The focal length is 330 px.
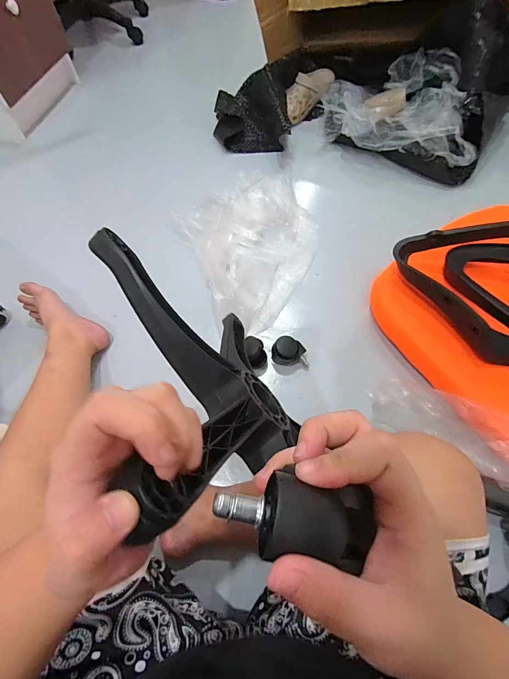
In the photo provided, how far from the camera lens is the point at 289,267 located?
76.4 centimetres

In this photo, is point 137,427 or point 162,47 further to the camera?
point 162,47

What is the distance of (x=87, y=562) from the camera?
0.13 metres

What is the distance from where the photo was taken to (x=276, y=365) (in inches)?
26.64

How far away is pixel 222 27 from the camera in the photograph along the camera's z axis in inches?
57.41

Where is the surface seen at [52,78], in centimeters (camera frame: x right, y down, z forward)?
(-67.2, -86.7, 110.2)

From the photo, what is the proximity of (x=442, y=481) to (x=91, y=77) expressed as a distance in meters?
1.66

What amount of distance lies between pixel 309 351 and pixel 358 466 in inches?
21.55

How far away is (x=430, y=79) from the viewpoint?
0.94m

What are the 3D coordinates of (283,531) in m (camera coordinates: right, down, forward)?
(0.011, 0.075, 0.130)

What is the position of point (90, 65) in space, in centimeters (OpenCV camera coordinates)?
(-63.3, -106.0, 128.3)

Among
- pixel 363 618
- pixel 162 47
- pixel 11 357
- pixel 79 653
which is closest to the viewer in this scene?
pixel 363 618

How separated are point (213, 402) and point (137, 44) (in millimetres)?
1699

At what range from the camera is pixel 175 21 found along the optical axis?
1.48m

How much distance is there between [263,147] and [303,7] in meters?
0.36

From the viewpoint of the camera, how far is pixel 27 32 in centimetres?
97.0

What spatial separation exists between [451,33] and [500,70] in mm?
161

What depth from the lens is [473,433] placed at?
0.54 m

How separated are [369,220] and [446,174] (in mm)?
209

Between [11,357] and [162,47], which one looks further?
[162,47]

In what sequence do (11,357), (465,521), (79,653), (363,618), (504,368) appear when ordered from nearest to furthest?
(363,618), (79,653), (465,521), (504,368), (11,357)

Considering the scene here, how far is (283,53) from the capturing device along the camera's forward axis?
3.339ft
